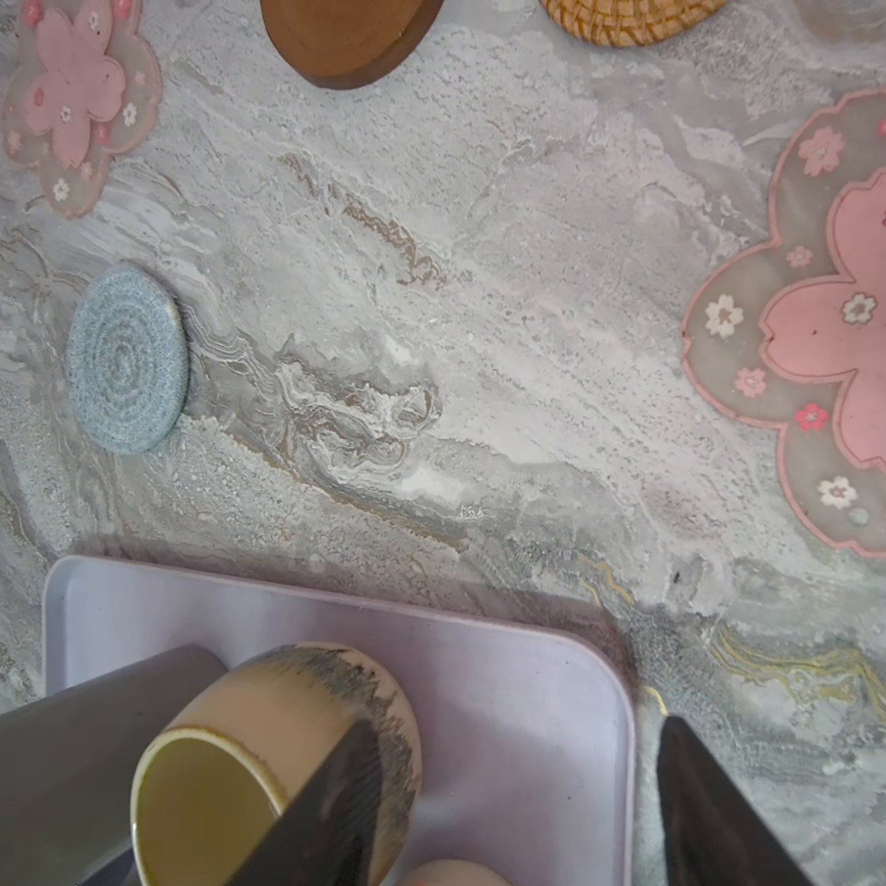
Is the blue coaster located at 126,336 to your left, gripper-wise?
yep

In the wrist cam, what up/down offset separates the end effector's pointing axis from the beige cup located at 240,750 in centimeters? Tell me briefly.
7.8 cm down in the tool frame.

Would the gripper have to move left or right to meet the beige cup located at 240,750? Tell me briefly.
Left.

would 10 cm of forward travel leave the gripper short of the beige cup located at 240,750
nope

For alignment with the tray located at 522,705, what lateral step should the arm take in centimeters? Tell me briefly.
Best guess: 0.6 cm right.

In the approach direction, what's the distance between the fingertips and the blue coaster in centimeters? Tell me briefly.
25.6 cm or so.

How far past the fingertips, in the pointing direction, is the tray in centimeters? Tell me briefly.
Estimated 10.1 cm.

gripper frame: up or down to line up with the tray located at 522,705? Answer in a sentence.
It's down in the gripper's frame.

